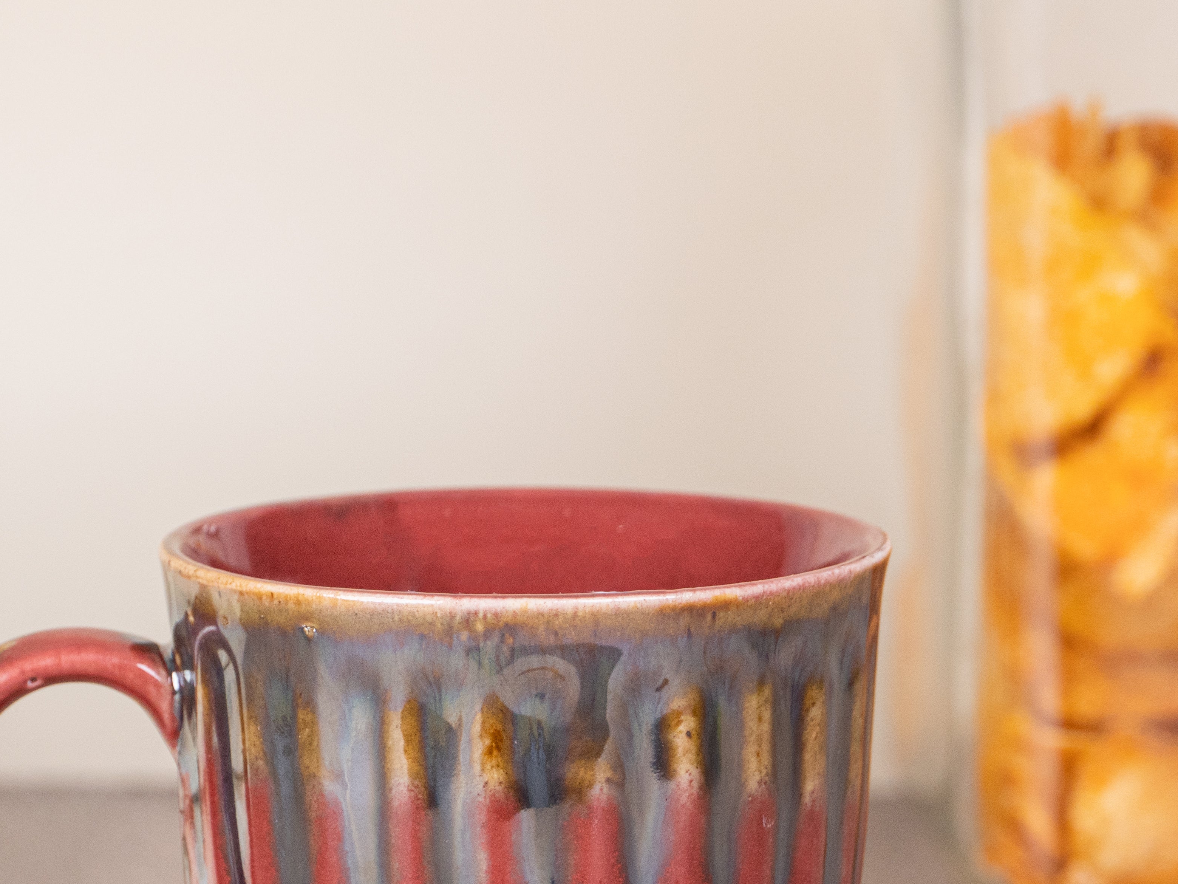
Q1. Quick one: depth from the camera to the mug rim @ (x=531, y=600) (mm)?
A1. 353 mm

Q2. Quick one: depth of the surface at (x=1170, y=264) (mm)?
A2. 516 mm

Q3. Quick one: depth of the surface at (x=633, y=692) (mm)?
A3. 358 mm

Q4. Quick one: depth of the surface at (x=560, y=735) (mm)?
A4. 358 mm

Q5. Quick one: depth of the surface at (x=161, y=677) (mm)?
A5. 384 mm

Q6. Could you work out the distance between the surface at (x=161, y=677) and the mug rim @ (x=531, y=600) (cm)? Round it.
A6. 6 cm

